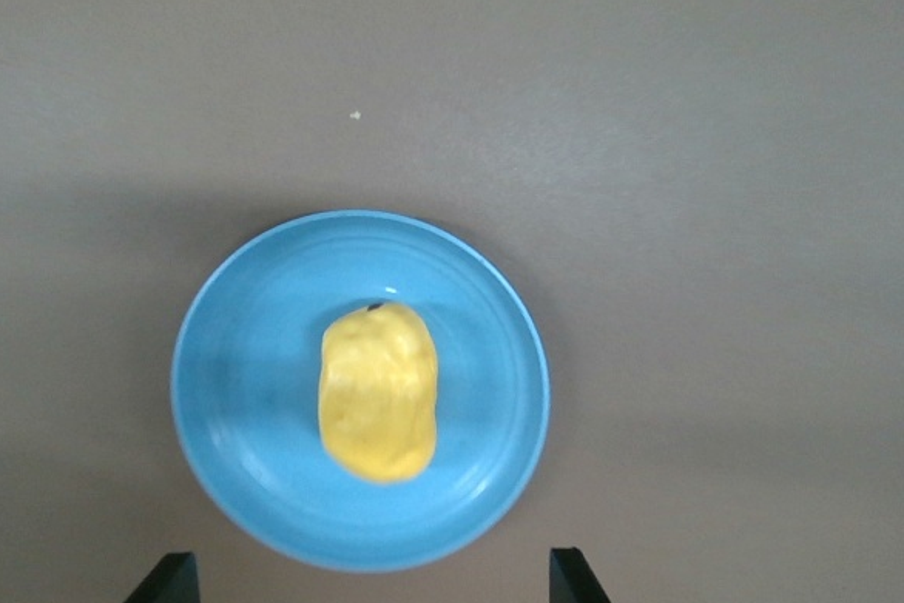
**Shift needed to aim at the plate at (x=247, y=357), excluding any forward motion, in meters? Tell me briefly.**
0.077m to the left and 0.035m up.

**Going 0.28m along the direction the fingers point: short of the plate at (x=247, y=357) still?**
Nope

